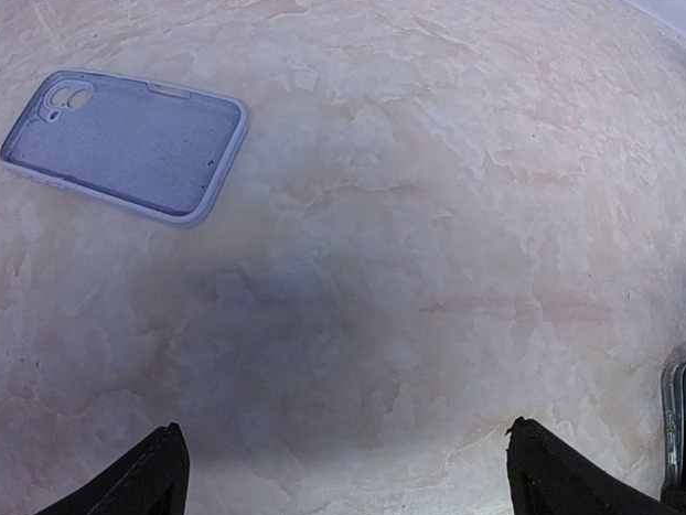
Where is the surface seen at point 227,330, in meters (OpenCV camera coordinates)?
(-0.051, 0.032, 0.166)

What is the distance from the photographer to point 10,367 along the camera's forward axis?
5.56 inches

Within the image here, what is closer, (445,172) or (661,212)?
(445,172)

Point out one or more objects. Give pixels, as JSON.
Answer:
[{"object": "clear lavender phone case", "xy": [125, 147]}]

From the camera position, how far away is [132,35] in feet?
0.696

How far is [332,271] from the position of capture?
0.181 metres

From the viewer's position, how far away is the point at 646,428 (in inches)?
6.98

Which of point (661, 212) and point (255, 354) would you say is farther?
point (661, 212)

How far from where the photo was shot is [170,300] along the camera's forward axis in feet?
0.545

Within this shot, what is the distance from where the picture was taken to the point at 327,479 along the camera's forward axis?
15.2 centimetres

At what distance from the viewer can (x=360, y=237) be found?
0.618 ft

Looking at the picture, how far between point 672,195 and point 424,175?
23.4 cm

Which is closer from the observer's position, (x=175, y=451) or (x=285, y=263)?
(x=175, y=451)

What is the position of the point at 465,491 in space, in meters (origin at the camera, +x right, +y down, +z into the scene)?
(0.059, 0.111, 0.157)

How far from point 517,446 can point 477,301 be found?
103 millimetres

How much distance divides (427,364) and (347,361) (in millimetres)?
37

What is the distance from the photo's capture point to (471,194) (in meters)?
0.206

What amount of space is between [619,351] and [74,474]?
303mm
